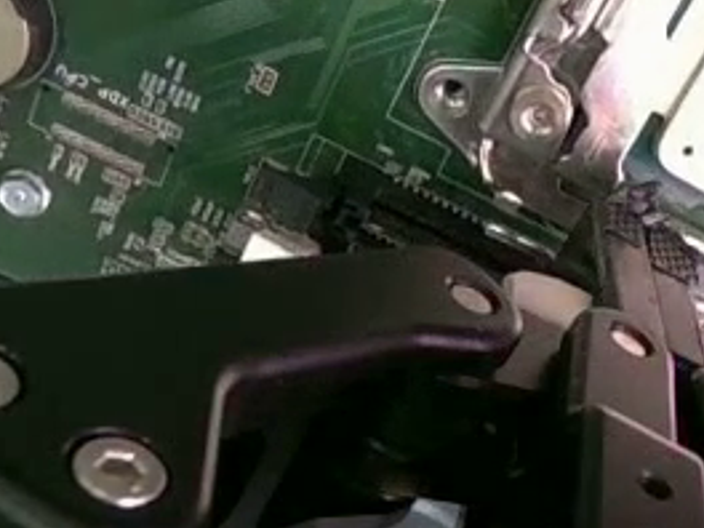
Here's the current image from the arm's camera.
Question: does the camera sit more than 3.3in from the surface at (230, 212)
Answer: yes

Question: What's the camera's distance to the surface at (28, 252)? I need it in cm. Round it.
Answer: approx. 18cm

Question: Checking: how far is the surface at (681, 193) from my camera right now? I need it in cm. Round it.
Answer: approx. 15cm

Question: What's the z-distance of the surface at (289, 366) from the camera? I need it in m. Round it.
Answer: approx. 0.09m

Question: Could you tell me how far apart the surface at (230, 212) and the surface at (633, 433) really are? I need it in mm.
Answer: approx. 92mm

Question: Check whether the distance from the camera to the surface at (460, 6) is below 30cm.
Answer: yes

